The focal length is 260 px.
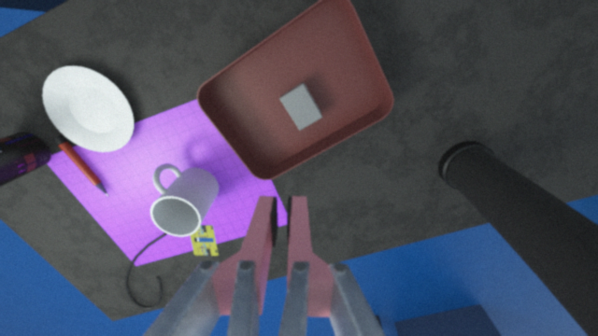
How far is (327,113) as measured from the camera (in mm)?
436

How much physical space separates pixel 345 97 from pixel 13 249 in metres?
2.065

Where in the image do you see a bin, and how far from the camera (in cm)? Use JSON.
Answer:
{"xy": [287, 63], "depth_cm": 40.2}

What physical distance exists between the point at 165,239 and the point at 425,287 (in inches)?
60.34

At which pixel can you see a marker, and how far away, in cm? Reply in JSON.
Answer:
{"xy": [79, 162], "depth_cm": 47.6}

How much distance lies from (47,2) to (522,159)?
128.0 cm

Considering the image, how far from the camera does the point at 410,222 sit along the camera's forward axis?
540 mm

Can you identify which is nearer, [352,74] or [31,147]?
[352,74]

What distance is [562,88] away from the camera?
0.416 meters

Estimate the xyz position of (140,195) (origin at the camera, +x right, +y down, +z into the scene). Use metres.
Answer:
(-0.316, 0.055, 0.520)

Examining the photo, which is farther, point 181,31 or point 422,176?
point 422,176

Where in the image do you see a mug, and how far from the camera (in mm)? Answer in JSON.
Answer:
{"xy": [189, 190], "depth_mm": 424}

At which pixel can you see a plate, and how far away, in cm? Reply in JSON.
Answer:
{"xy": [88, 108], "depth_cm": 43.9}

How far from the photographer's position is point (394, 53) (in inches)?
15.67

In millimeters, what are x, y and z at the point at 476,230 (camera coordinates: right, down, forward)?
(923, 322, 1353)

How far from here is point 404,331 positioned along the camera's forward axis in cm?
162.6

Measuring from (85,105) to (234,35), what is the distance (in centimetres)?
28.0

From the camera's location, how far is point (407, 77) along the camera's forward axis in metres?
0.413

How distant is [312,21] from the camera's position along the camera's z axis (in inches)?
14.83

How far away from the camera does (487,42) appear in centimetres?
38.9

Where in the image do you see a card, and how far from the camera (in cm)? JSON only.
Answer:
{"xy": [204, 241], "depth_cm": 56.9}

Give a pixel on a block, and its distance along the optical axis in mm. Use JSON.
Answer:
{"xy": [301, 105], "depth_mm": 404}

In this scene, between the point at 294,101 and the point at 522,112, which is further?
the point at 522,112
